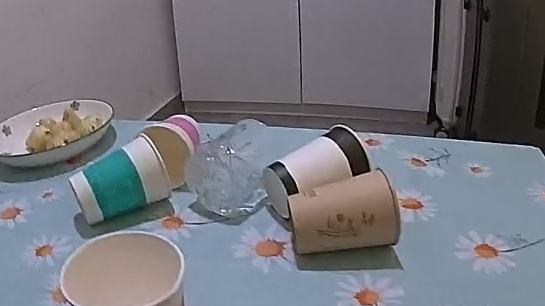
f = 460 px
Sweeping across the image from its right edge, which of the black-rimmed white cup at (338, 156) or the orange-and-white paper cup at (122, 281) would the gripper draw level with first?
the black-rimmed white cup
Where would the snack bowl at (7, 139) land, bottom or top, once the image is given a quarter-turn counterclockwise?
bottom
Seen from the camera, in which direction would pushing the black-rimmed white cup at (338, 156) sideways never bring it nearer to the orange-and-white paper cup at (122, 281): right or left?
right
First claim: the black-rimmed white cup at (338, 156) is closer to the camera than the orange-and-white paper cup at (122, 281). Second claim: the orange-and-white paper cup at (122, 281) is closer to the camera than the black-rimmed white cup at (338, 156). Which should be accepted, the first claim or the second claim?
the second claim
